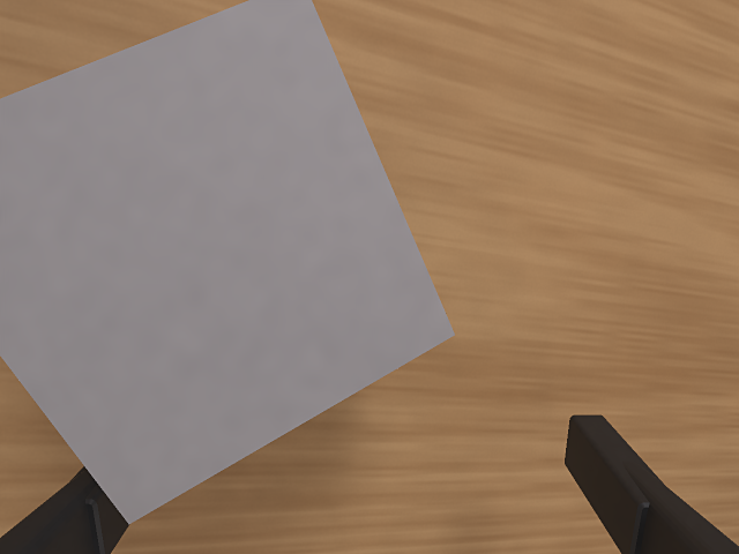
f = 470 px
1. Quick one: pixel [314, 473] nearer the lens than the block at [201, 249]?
no
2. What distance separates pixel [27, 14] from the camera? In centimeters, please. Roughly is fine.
10cm
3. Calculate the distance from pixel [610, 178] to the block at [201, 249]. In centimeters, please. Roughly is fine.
13cm
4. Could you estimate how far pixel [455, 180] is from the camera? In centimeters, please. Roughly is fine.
13cm
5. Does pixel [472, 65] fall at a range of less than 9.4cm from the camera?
no
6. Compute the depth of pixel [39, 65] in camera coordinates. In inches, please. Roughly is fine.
4in
